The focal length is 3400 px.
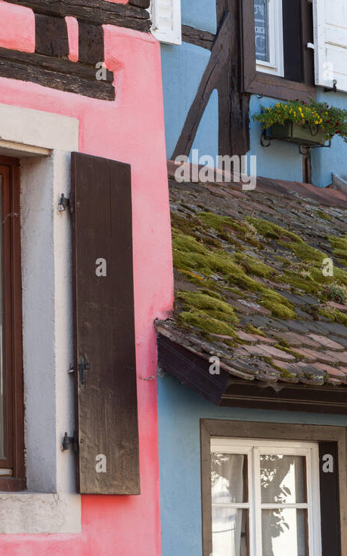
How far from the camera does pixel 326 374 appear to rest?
576 inches

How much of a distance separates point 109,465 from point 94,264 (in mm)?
840

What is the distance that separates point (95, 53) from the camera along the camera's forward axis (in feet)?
46.9

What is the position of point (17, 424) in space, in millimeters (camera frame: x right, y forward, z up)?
(-607, 13266, -571)

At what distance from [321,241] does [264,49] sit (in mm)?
2440

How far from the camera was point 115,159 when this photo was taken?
562 inches

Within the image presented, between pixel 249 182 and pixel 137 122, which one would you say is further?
pixel 249 182

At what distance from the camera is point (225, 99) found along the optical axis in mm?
19371

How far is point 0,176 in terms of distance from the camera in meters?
13.6

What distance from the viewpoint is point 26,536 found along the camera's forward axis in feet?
41.7

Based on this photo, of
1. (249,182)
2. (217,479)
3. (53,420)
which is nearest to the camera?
(53,420)

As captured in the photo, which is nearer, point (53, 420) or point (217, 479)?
point (53, 420)

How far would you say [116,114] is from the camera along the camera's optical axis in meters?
14.4

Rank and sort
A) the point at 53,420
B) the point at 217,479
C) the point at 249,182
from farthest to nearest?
1. the point at 249,182
2. the point at 217,479
3. the point at 53,420

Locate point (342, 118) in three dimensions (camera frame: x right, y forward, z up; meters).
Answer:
(1.00, 20.22, 0.95)

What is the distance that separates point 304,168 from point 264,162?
0.64m

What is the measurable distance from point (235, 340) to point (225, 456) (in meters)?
1.27

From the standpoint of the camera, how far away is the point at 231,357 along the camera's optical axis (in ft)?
45.4

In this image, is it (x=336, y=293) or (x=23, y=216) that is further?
(x=336, y=293)

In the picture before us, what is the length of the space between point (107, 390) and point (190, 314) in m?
0.99

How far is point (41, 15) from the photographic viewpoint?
13.8m

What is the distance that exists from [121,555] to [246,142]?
6313 mm

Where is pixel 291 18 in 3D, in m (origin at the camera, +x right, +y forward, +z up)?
(0.72, 20.73, 1.59)
